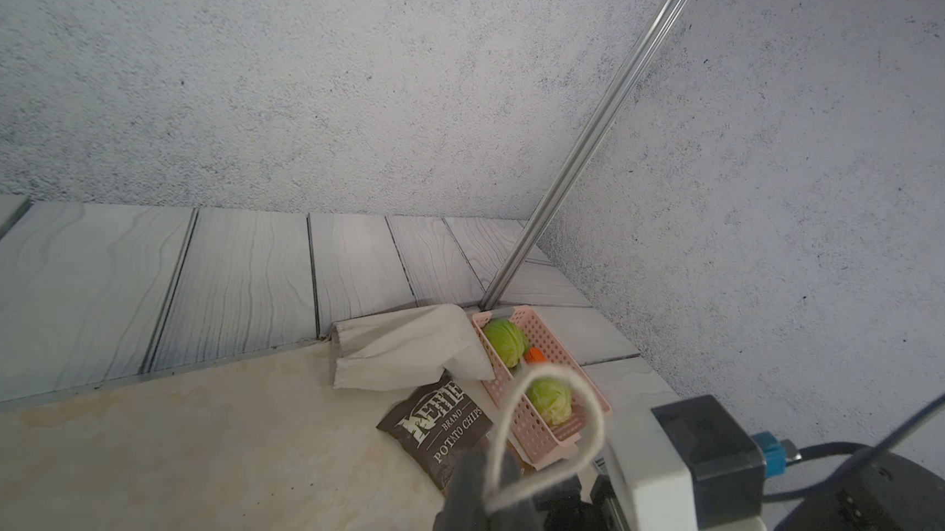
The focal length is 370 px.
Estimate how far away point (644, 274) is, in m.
0.756
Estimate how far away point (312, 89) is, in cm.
43.5
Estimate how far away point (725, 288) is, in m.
0.659
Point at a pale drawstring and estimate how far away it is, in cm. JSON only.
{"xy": [497, 496], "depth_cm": 7.5}
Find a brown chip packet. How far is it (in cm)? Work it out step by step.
Pixel: (435, 422)
Edges: (411, 455), (469, 397)
Size in the image = √((469 - 411)² + (455 - 397)²) = 82 px
Physical size ≈ 14.1 cm
Distance = focal length · physical size / size in the image = 370 · 14.1 / 82 = 63.6 cm
